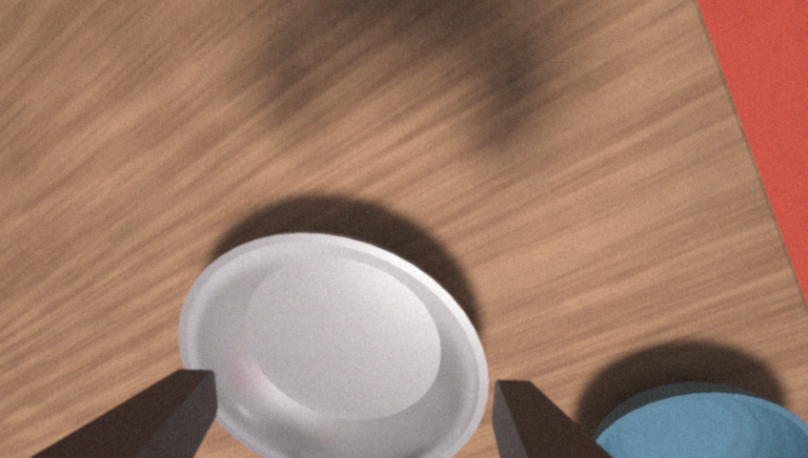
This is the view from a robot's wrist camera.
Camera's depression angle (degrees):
64
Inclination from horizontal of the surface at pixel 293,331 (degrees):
0
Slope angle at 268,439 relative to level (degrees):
63
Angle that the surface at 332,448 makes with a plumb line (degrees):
42
